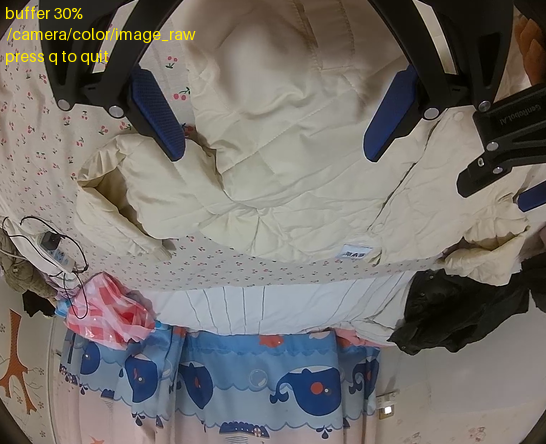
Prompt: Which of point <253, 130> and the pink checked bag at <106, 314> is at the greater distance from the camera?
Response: pink checked bag at <106, 314>

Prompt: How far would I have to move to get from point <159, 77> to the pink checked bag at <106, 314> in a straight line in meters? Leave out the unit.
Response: 0.704

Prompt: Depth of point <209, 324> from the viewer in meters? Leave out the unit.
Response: 0.683

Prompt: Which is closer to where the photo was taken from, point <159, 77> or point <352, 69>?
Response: point <352, 69>

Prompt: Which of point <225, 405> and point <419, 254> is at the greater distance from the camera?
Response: point <225, 405>

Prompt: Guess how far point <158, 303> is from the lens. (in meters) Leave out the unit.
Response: 0.610

